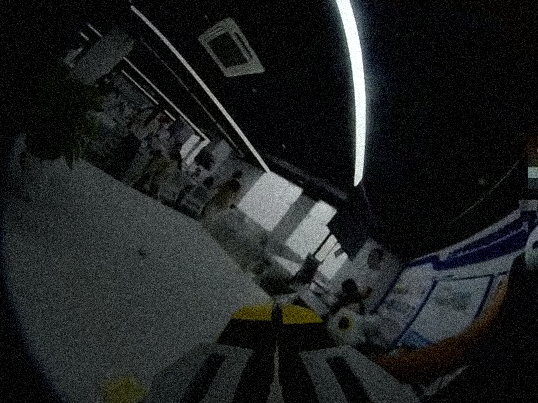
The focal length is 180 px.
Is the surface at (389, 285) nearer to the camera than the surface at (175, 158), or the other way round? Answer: the surface at (175, 158)
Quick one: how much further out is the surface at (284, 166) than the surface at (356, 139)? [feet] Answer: 9.4 feet
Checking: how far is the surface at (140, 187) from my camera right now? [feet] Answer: 7.6 feet
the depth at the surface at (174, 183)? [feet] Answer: 8.1 feet
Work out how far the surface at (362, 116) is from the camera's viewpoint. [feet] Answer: 4.6 feet
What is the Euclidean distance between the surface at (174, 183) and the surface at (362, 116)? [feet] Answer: 9.0 feet
